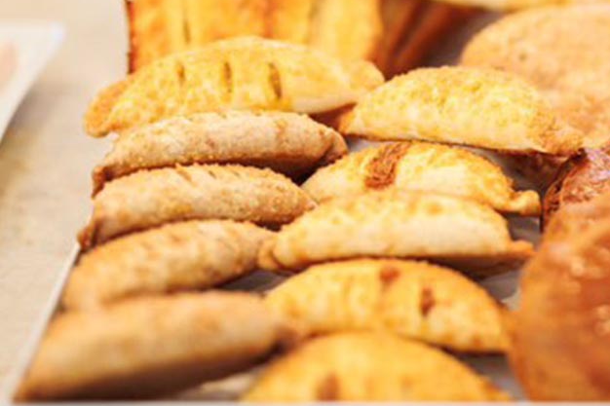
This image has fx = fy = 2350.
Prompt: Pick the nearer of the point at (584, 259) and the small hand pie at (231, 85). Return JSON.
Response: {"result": "point at (584, 259)"}

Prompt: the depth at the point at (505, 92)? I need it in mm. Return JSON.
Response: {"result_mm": 901}

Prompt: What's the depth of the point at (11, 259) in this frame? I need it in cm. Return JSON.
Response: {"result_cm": 94.5}

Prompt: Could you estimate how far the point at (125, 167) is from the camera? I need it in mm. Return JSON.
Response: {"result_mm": 870}

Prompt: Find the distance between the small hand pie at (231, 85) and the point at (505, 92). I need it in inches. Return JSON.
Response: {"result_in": 4.5}

